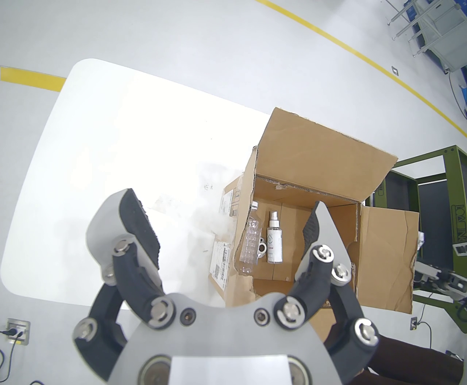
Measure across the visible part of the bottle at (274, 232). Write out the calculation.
True span ≈ 13.5 cm
Edges: (274, 211), (275, 263)
Span in the image = √((275 − 274)² + (263 − 211)²) = 52 px
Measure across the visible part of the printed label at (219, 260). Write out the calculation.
True span ≈ 8.5 cm
Edges: (217, 283), (222, 241)
Span in the image = √((222 − 217)² + (283 − 241)²) = 42 px
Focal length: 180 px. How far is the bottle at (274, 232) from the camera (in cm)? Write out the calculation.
Depth = focal length × true span ÷ span in the image = 180 × 13.5 ÷ 52 = 46.7 cm
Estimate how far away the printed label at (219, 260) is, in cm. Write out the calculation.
Depth = focal length × true span ÷ span in the image = 180 × 8.5 ÷ 42 = 36.4 cm
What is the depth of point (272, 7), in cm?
152.1
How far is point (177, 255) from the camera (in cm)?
42.5
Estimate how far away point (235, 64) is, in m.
1.296
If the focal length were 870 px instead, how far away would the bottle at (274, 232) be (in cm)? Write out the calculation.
Depth = focal length × true span ÷ span in the image = 870 × 13.5 ÷ 52 = 225.9 cm
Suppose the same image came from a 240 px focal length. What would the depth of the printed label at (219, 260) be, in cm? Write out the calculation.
Depth = focal length × true span ÷ span in the image = 240 × 8.5 ÷ 42 = 48.6 cm
